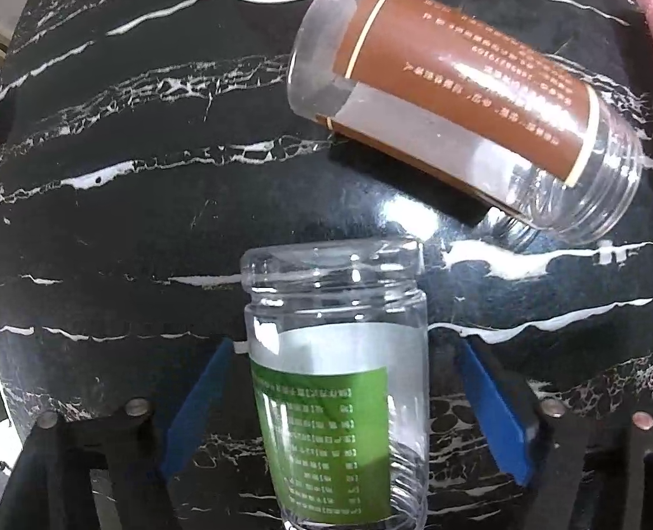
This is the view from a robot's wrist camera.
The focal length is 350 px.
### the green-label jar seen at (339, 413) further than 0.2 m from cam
No

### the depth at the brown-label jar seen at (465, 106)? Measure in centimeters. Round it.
Approx. 8 cm

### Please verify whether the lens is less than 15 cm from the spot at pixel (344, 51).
Yes

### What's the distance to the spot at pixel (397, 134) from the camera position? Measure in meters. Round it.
Approx. 0.10 m

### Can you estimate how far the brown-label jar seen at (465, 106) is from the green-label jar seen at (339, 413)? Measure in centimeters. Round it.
Approx. 9 cm

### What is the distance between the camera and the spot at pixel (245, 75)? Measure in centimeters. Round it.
Approx. 14 cm

